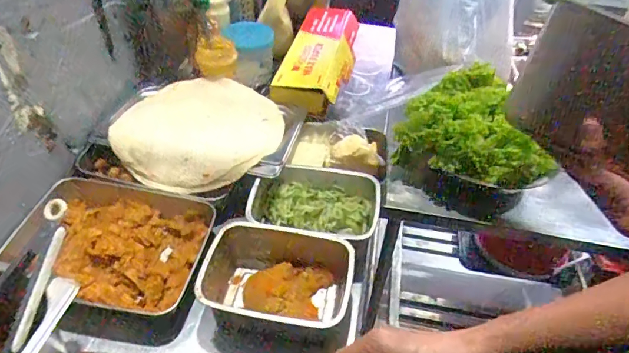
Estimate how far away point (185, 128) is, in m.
0.743
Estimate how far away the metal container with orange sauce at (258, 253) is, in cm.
59.6
